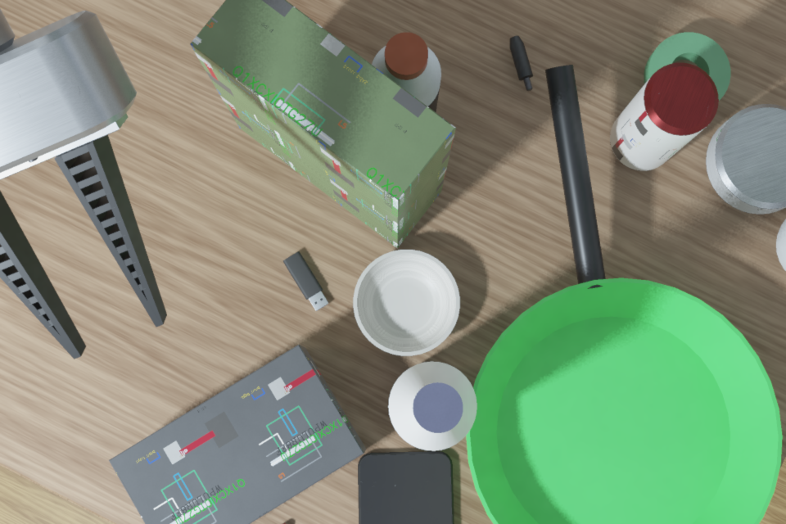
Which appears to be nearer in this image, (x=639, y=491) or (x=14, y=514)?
(x=639, y=491)

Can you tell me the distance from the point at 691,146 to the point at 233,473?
452 millimetres

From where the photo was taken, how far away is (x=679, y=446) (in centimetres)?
88.3

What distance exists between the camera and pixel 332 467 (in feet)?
2.71

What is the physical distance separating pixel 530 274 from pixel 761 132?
214 mm

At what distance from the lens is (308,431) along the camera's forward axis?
0.83 m

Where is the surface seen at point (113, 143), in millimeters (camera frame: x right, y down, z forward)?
(-231, -98, 917)

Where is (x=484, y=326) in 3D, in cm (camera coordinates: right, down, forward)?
(7.4, 5.2, 89.9)

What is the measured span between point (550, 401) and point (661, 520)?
0.13 meters

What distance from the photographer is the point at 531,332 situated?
2.875 ft

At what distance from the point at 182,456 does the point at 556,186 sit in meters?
0.37

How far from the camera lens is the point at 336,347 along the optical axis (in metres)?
0.90

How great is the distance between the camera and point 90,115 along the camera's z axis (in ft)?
1.75

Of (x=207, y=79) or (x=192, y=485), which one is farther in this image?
(x=207, y=79)

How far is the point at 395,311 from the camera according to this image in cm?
89.6

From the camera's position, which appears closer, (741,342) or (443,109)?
(741,342)

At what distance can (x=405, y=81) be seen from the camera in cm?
77.6
